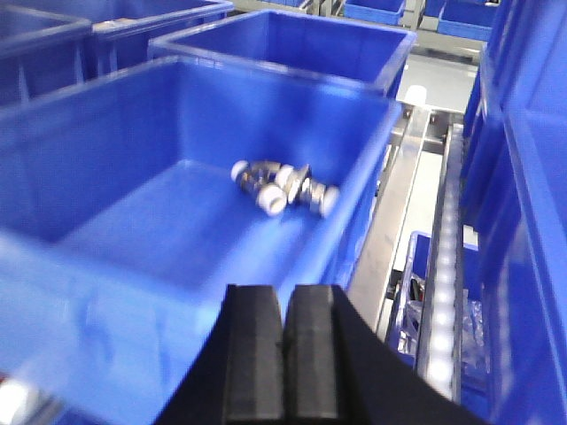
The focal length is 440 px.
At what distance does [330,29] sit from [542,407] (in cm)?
83.7

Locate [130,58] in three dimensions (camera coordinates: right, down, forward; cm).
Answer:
(-24.7, -22.6, 71.7)

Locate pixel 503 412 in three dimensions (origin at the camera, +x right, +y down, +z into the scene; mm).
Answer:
(163, 159, 327)

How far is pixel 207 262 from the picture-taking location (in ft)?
1.595

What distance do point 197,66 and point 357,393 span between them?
582 mm

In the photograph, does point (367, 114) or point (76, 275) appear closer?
point (76, 275)

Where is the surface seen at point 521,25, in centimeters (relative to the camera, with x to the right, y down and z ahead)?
(28.2, -20.5, 52.5)

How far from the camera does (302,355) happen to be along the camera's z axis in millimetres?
94

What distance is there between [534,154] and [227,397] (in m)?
0.406

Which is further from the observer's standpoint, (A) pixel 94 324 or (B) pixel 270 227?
(B) pixel 270 227

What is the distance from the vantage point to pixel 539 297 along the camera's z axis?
29.6cm

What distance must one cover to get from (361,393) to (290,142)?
0.545 m

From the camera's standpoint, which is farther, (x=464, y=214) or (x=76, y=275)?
(x=464, y=214)

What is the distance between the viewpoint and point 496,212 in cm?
49.1

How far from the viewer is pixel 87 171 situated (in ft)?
1.588

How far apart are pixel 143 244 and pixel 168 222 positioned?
1.84 inches

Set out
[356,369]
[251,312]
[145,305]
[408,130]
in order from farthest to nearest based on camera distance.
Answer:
[408,130]
[145,305]
[251,312]
[356,369]

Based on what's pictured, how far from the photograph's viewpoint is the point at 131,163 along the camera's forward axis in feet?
1.808

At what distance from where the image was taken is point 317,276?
0.850ft

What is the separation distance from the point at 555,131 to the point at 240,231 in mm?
378

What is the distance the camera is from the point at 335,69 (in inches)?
38.25

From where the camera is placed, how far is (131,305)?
0.766 ft

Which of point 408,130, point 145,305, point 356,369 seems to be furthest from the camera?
point 408,130
